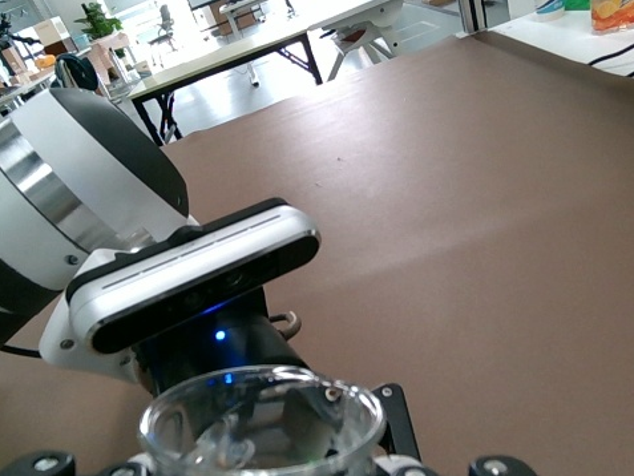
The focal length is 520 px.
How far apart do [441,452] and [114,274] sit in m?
0.240

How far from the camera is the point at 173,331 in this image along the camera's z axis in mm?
193

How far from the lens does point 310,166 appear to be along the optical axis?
2.628ft

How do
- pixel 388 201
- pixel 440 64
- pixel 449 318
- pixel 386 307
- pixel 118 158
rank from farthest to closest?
pixel 440 64 > pixel 388 201 > pixel 386 307 > pixel 449 318 > pixel 118 158

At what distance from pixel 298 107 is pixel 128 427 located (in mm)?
799

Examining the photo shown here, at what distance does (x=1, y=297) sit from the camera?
9.58 inches

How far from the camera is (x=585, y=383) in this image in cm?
33.2

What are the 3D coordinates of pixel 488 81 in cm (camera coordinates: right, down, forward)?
(28.4, -25.9, 85.0)

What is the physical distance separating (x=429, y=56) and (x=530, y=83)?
13.90 inches

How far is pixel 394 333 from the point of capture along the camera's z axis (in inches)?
16.96

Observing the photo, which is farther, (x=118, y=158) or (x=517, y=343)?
(x=517, y=343)

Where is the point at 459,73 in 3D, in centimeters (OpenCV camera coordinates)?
(25.8, -29.8, 93.2)

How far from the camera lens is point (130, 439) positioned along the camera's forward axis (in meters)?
0.428

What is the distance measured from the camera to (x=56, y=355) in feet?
0.746

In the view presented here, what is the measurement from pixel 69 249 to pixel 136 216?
1.36 inches

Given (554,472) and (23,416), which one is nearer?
(554,472)

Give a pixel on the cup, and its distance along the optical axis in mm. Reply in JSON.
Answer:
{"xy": [257, 454], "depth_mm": 142}

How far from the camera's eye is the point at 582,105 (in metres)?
0.666
